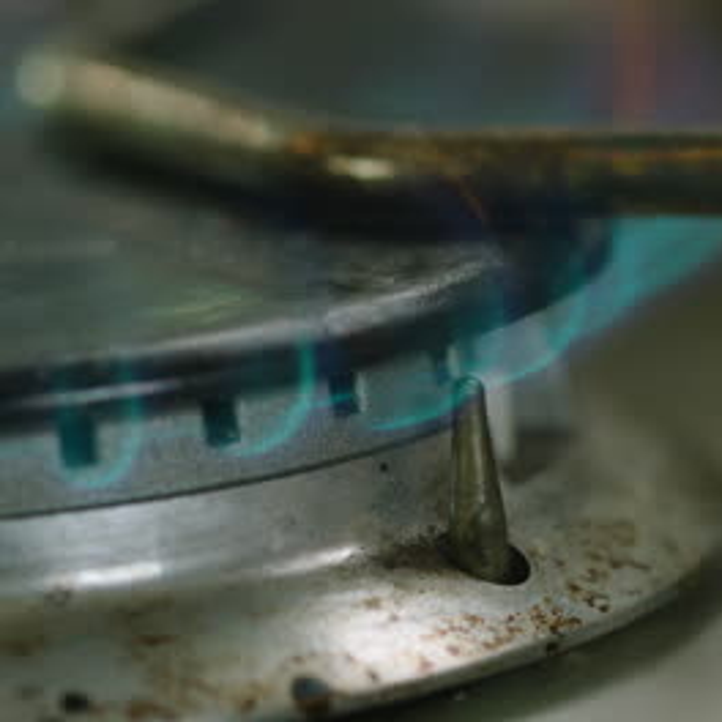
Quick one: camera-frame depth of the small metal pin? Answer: 0.22 m
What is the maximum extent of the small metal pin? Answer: 0.02 m
